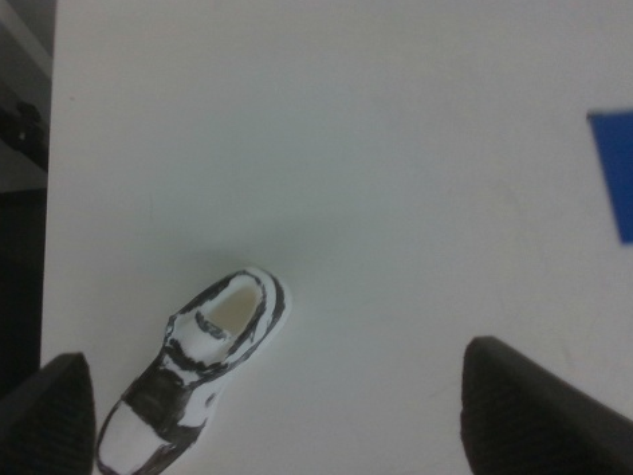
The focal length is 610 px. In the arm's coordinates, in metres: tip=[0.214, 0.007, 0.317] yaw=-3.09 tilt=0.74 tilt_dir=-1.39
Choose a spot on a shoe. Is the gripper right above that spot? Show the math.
Shoe: pixel (192, 375)
Going straight down, the gripper lands at: (336, 433)
Offset right in the image ≈ -0.077 m
Offset up in the image ≈ 0.033 m
Image right, in the arm's axes = (cos(yaw), sin(yaw)) = (cos(-3.09), sin(-3.09)) = (-0.999, -0.052)
Image up, in the arm's axes = (-sin(yaw), cos(yaw)) = (0.052, -0.999)
Move = offset right × image right + offset up × image up = -0.077 × (-0.999, -0.052) + 0.033 × (0.052, -0.999) = (0.079, -0.029) m
New position = tip + move = (0.214, 0.007) + (0.079, -0.029) = (0.293, -0.022) m
Distance to move = √(0.079² + (-0.029)²) = 0.084 m
Lined up (within 0.02 m)? 0.084 ≥ 0.02, so no
